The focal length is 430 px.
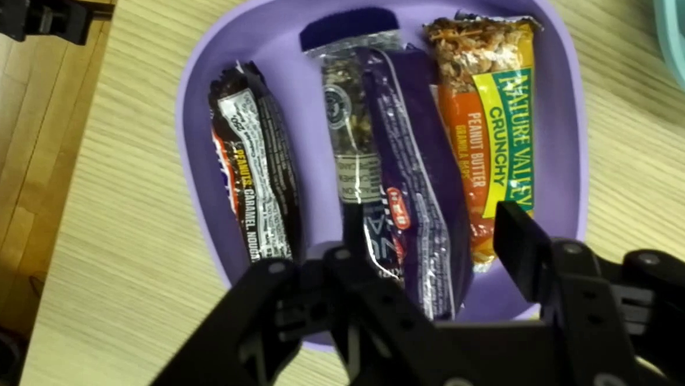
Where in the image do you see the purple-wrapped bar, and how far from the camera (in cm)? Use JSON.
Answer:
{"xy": [417, 181], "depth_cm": 18.3}

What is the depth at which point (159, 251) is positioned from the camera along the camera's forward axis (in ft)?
0.856

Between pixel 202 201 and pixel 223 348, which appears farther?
pixel 202 201

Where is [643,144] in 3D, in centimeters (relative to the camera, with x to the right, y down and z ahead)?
(15.1, -2.4, 20.9)

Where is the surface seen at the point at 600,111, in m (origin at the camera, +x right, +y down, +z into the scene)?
(0.127, -0.040, 0.207)

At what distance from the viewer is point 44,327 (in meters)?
0.290

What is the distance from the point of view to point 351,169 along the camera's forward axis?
0.203 meters

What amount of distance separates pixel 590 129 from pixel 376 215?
11.6cm

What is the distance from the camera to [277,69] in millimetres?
215

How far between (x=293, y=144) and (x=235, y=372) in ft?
0.516

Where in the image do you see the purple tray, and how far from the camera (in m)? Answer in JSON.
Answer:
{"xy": [296, 99], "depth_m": 0.219}

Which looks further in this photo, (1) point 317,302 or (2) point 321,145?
(2) point 321,145

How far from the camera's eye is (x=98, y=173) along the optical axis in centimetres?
24.8

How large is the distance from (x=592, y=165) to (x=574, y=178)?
34 mm

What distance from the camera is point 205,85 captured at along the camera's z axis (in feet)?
0.669

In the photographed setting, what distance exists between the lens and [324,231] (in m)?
0.242

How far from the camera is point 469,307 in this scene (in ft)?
0.765

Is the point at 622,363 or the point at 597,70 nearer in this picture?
the point at 622,363

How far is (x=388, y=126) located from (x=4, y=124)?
1.233 metres
